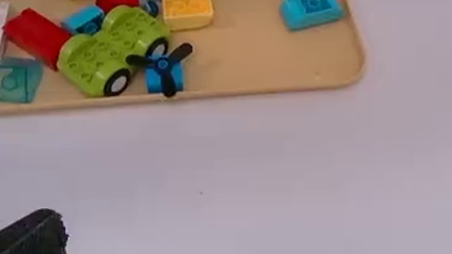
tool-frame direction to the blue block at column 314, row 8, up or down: Down
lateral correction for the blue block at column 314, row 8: Right
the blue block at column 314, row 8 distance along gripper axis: 41 centimeters
